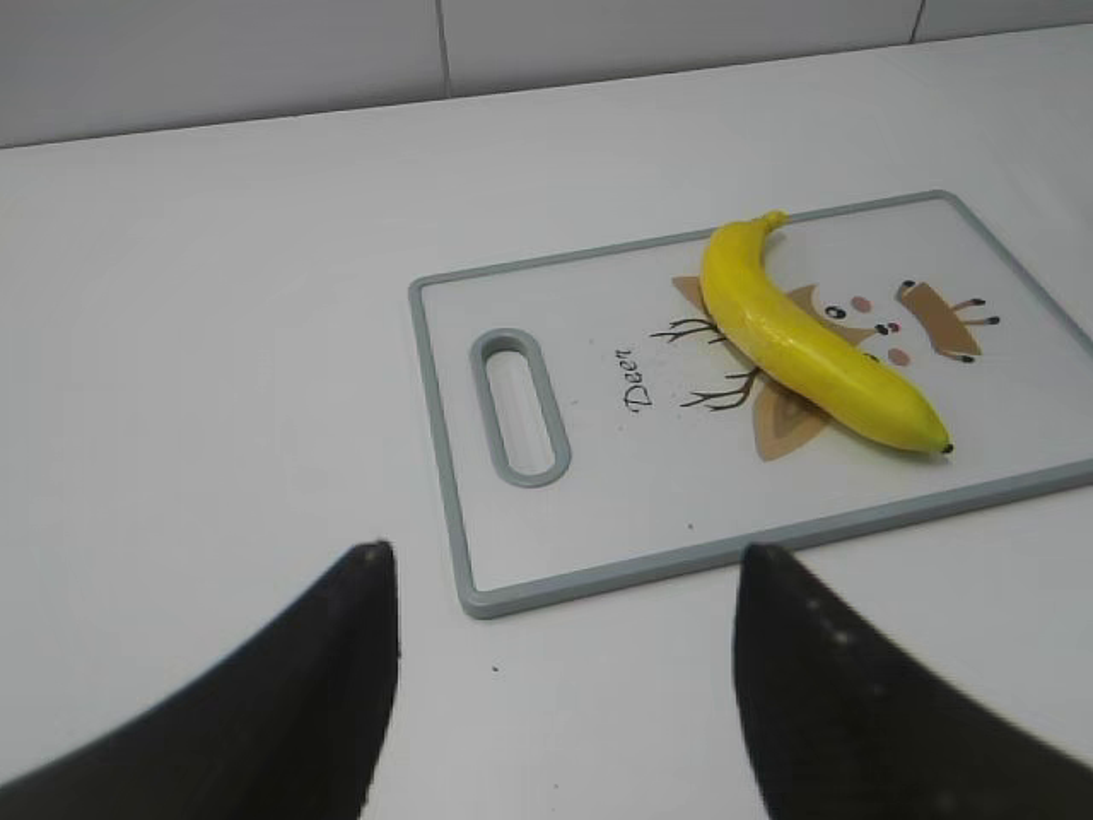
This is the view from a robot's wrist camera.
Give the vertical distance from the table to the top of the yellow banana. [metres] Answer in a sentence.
Its top is 0.041 metres up.
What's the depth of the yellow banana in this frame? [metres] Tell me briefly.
0.415 metres from the camera.
